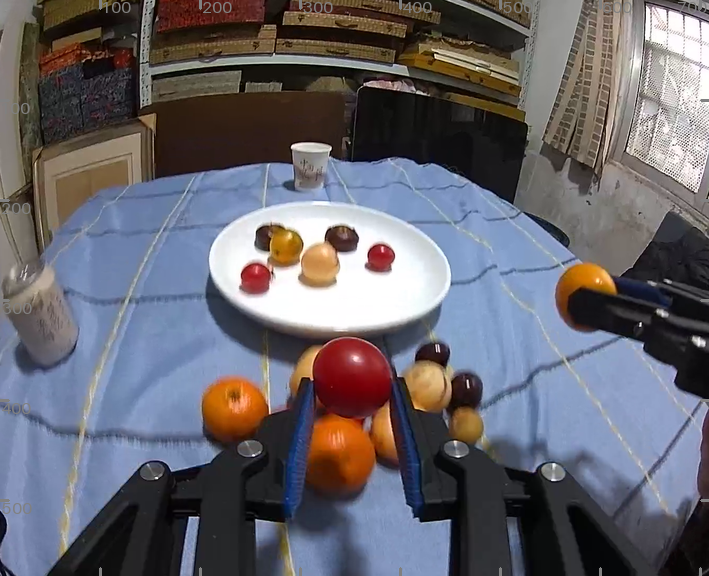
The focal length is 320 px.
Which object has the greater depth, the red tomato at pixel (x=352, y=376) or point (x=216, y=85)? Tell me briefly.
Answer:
Point (x=216, y=85) is the more distant one.
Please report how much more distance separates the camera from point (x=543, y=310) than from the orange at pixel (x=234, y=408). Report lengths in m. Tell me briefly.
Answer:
0.180 m, approximately.
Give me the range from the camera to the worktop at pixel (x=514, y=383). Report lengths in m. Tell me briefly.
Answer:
Depth: 0.260 m.
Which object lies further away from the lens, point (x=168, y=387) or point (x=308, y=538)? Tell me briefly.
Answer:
Point (x=168, y=387) is more distant.
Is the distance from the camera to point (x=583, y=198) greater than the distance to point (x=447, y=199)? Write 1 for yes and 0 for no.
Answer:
1
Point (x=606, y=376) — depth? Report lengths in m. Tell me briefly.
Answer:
About 0.276 m from the camera.
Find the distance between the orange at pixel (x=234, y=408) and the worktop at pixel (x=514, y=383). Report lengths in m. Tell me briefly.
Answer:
The distance is about 0.235 m.
